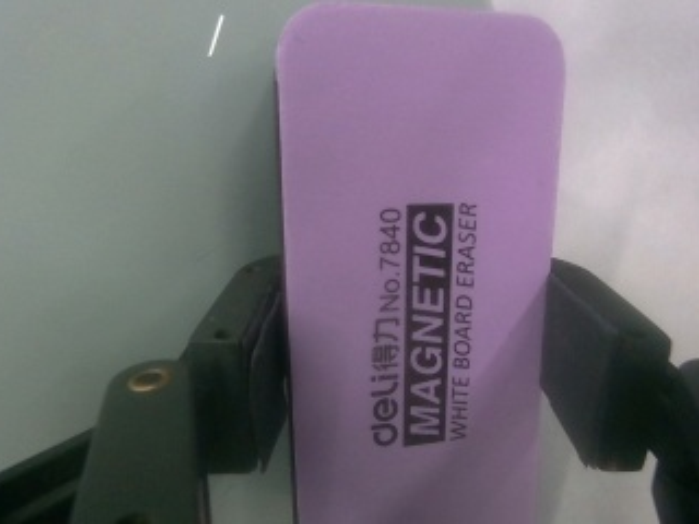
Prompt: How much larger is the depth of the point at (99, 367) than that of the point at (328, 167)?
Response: About 2.4 centimetres.

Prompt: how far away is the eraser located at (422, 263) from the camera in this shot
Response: About 7.6 centimetres.

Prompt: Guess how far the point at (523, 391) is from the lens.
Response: About 8.2 centimetres.

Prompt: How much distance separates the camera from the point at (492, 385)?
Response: About 8.1 centimetres.

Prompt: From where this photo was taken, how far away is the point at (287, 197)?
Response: About 7.3 centimetres.

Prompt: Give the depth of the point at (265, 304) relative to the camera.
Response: About 7.5 centimetres.

